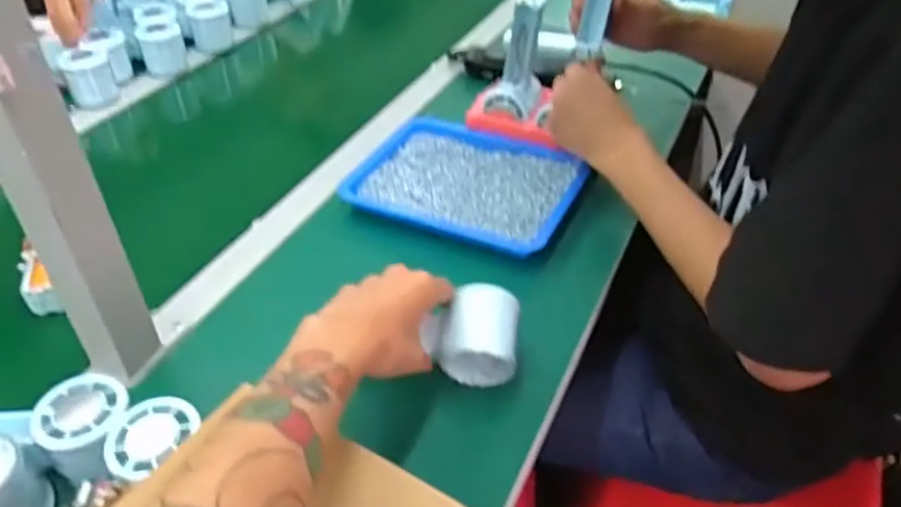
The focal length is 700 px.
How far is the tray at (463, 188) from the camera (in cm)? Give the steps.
Endpoints: (371, 154), (567, 213)
Real span ≈ 21.4 cm
Apparent span = √((567 - 371)² + (213 - 154)²) = 205 px
Distance from the camera = focal length × real span / apparent span = 700 × 21.4 / 205 = 73.1 cm
